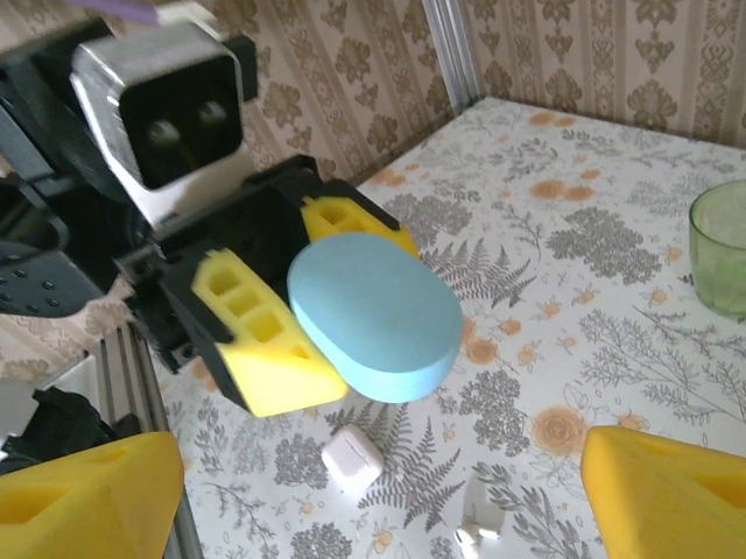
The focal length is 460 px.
If the camera image were accidentally flipped horizontally twice, which side of the gripper would the green cup be on, left or right?
Options: right | left
right
If the camera had to dodge the green cup, which way should it dodge, left or right?
Options: right | left
left
